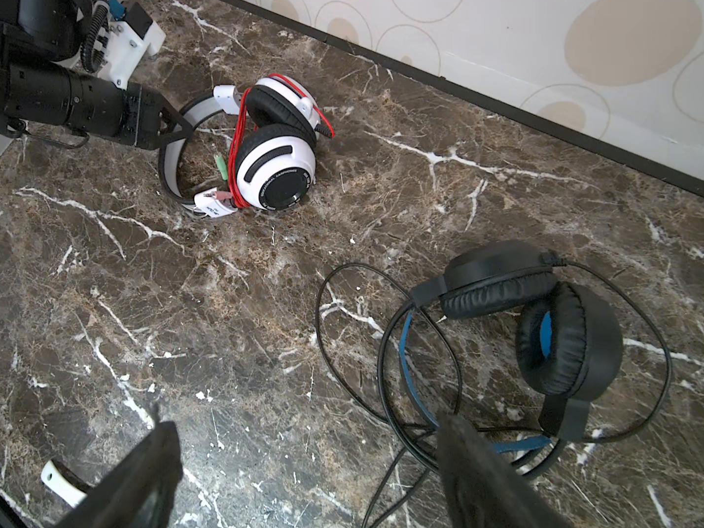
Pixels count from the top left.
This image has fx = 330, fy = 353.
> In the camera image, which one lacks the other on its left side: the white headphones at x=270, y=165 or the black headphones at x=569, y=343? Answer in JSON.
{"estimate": "the white headphones"}
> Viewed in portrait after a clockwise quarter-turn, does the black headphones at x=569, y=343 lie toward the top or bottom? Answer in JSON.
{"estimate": "bottom"}
